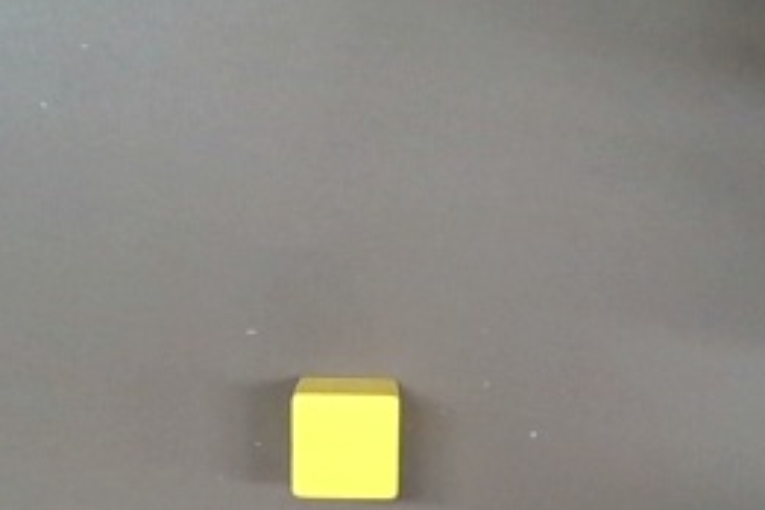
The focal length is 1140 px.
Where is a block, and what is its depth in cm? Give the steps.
Pixel: (344, 438)
Edge pixels: (347, 379), (347, 499)
Apparent span = 499 - 379 = 120 px
Actual span: about 5.6 cm
Distance from the camera = focal length * actual span / apparent span = 1140 * 5.6 / 120 = 53.2 cm
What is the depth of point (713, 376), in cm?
57.1
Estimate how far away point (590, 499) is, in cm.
58.1
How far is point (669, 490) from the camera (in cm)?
58.0
